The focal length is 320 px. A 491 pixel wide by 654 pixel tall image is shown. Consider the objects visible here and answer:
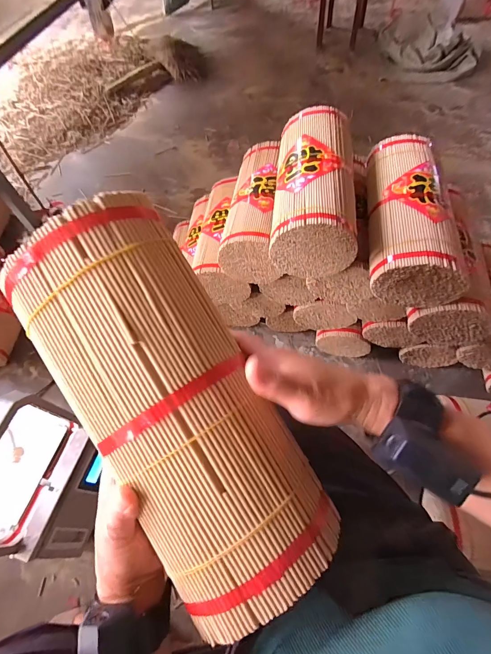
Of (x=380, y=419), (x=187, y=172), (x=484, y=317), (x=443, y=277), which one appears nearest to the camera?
(x=380, y=419)

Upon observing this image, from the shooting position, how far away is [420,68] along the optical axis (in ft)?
5.67

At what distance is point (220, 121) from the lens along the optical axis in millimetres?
1608

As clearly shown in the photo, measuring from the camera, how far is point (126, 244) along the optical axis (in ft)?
0.77

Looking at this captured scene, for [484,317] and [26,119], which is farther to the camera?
[26,119]

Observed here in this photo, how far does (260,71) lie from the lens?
6.132 feet

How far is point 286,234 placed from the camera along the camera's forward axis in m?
0.50

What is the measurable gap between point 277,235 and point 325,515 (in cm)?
39.2

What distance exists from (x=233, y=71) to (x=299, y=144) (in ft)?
5.70

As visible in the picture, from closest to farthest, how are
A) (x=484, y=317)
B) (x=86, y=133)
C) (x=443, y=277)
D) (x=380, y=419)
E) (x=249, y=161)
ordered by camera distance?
(x=380, y=419) < (x=443, y=277) < (x=484, y=317) < (x=249, y=161) < (x=86, y=133)

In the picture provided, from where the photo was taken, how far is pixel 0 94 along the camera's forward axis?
1.94 metres

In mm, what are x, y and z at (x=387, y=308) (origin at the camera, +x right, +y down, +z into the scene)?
(318, -41, 715)

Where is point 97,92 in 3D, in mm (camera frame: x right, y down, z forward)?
(-769, -1216, 1675)

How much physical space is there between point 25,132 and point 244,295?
1651 millimetres

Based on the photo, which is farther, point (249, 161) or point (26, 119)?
point (26, 119)

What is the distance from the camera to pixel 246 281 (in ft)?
2.25

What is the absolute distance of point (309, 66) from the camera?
1901mm

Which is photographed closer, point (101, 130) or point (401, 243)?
point (401, 243)

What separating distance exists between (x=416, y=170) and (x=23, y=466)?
37.26 inches

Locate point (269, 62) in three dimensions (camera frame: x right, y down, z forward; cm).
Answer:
(14.3, -156.4, 191.8)

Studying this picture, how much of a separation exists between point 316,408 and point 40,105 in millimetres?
2220

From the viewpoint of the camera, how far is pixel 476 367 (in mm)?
815

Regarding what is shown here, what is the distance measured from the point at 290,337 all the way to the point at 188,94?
161.6 centimetres
